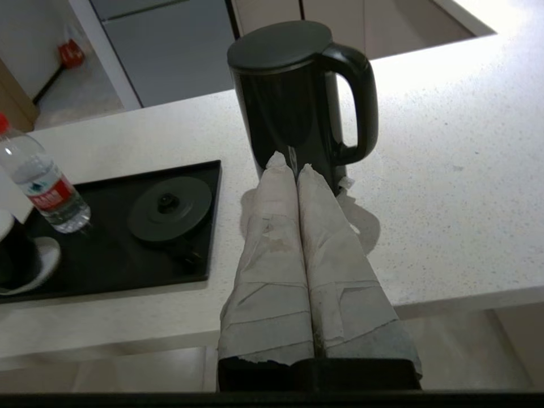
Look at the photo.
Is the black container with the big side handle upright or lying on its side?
Upright.
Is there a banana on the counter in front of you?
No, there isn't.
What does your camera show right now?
Two pale, wrapped gripper fingers reach toward a black container with a handle on a speckled white counter, with a black tray holding a water bottle and other items to the left.
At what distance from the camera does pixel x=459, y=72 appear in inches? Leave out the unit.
27.4
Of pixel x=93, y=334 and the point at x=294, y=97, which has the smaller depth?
point at x=294, y=97
